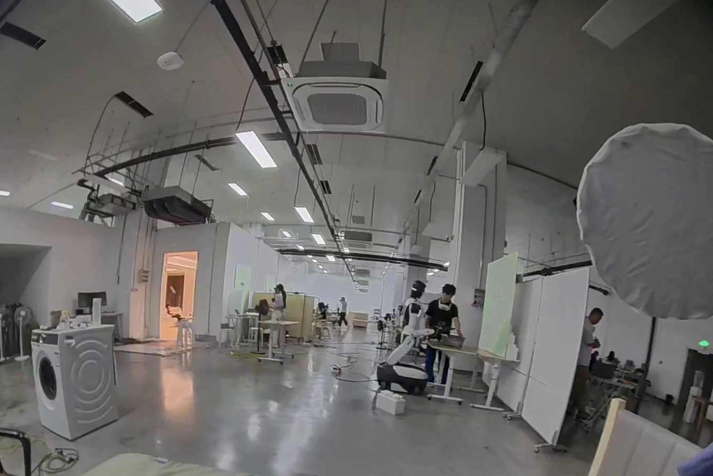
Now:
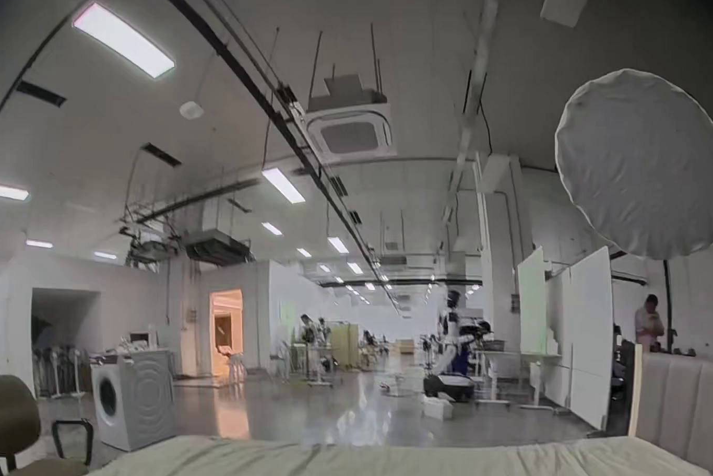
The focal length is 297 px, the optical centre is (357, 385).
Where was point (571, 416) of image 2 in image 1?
[522, 422]
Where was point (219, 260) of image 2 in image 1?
[178, 219]
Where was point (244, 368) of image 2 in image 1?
[192, 334]
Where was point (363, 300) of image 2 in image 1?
[320, 269]
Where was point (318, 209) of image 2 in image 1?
[289, 175]
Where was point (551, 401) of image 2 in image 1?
[503, 403]
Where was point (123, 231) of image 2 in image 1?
[82, 183]
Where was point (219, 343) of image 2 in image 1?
[169, 303]
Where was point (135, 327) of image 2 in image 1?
[83, 286]
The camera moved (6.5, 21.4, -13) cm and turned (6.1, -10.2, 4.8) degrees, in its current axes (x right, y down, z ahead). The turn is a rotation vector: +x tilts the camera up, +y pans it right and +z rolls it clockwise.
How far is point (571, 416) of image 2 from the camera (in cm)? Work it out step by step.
In image 1: (522, 422)
Lens distortion: too large to triangulate
Depth ≈ 298.6 cm
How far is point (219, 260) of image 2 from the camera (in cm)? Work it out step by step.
In image 1: (178, 219)
Lens distortion: too large to triangulate
Depth ≈ 659.4 cm
